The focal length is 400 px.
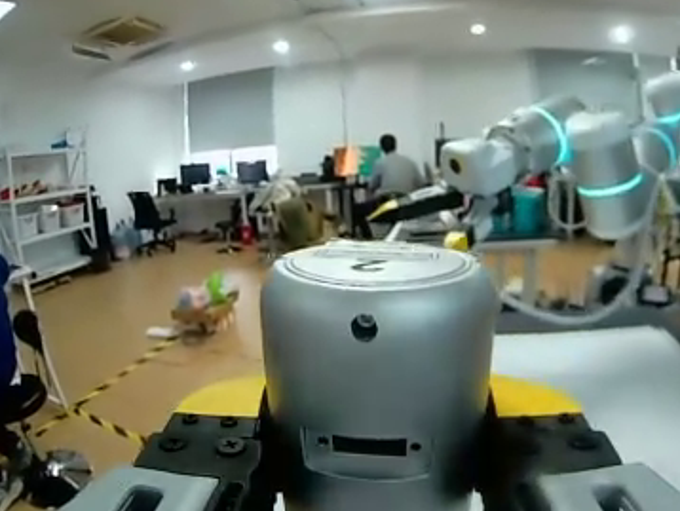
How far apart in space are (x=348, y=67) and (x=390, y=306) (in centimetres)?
521.8

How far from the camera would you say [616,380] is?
467 mm

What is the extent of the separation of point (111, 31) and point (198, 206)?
9.445 feet

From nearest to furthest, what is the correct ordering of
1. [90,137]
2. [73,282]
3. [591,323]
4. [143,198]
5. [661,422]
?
[661,422] < [591,323] < [73,282] < [90,137] < [143,198]

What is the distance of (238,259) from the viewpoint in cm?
461.0

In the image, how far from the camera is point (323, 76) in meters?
4.815

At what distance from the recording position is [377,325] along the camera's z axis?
6.9 cm

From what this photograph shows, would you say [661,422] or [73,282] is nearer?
[661,422]

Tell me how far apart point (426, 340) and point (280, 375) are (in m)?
0.031

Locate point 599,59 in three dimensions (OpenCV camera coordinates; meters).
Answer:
(3.115, -2.316, 3.699)

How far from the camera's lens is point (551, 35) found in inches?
146.96

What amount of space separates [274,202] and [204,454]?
405.2cm

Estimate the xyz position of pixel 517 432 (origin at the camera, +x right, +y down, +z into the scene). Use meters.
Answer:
(0.035, 0.038, 0.072)

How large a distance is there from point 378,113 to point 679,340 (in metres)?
4.676

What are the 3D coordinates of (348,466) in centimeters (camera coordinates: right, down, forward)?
(0.1, 4.3, 7.3)

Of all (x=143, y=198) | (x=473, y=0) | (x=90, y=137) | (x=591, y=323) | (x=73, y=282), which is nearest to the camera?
(x=591, y=323)

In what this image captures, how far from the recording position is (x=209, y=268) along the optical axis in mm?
4229

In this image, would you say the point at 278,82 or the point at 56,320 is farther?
the point at 278,82

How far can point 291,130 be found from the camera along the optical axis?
16.673ft

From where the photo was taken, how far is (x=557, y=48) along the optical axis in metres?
3.973

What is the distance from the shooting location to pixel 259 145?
5.239 m

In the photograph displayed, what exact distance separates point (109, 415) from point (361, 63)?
462.2 cm
